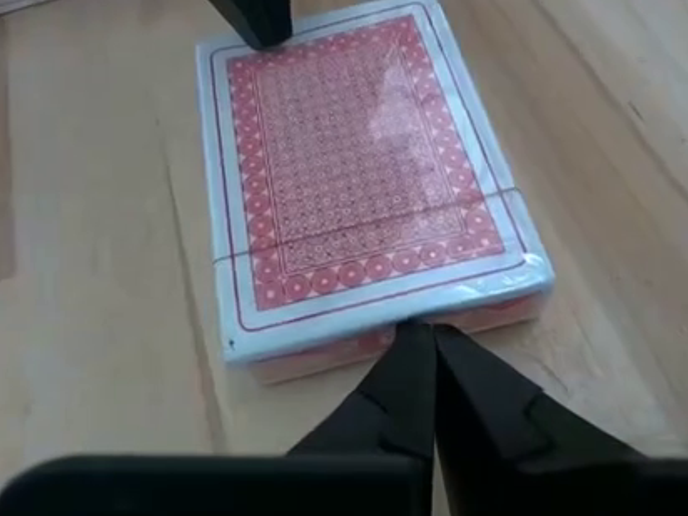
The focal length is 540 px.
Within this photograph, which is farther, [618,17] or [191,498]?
[618,17]

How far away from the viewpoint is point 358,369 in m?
0.121

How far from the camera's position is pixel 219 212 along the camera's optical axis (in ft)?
0.399

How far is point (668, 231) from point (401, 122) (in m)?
0.069

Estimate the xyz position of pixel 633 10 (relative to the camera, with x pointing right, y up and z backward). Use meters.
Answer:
(0.087, 0.074, -0.156)

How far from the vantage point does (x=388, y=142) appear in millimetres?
123

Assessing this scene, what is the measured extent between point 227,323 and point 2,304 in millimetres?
70

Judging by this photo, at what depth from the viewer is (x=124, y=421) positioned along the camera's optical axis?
12.3 centimetres

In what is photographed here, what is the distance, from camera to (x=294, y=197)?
120mm

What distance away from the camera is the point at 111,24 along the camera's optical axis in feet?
0.606

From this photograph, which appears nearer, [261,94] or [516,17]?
[261,94]

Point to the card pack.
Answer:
(359,167)

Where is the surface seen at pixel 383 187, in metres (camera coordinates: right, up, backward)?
(0.009, 0.015, -0.118)

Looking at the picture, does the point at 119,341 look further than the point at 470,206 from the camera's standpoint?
Yes

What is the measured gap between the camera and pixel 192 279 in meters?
0.137

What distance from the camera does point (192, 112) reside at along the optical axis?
0.530 ft

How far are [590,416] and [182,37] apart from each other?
0.161 m

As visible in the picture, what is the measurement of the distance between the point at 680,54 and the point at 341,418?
0.146 meters
